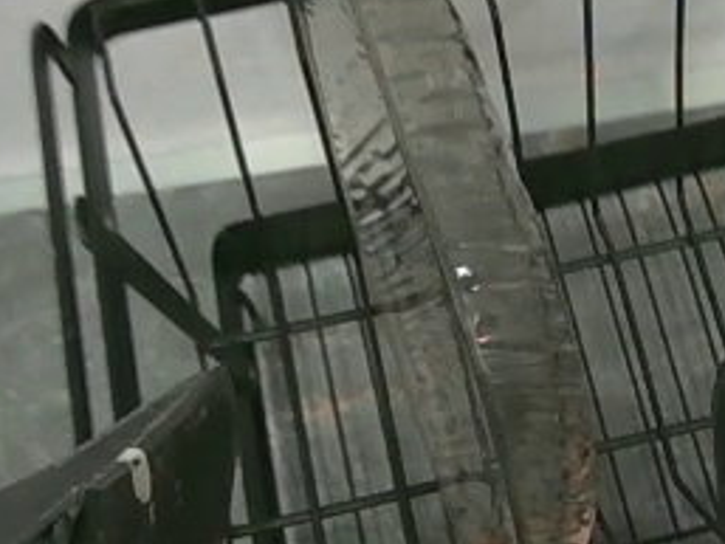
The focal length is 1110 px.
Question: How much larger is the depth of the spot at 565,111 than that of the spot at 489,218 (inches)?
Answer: 14.2 inches more distance.

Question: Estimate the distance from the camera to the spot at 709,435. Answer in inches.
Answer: 18.1 inches or so.

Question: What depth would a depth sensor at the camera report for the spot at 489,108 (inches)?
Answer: 6.7 inches.

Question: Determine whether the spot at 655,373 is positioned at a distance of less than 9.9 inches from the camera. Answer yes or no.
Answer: No.

